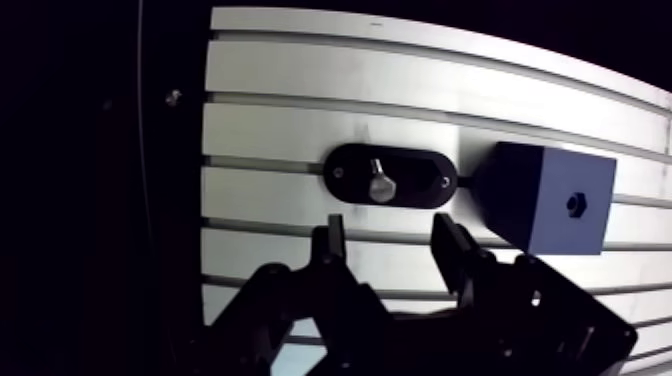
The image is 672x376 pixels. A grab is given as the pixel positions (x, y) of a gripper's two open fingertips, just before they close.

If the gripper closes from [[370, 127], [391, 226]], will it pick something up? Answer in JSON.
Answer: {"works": true}

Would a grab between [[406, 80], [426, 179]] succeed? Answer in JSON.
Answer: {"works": false, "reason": "finger_hits_object"}

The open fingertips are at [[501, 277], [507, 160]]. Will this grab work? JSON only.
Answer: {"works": false, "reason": "slips"}

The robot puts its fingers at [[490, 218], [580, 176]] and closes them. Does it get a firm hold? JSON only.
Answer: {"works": false, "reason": "finger_hits_object"}

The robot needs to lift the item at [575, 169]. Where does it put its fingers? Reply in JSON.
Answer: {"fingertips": [[532, 253], [551, 137]]}

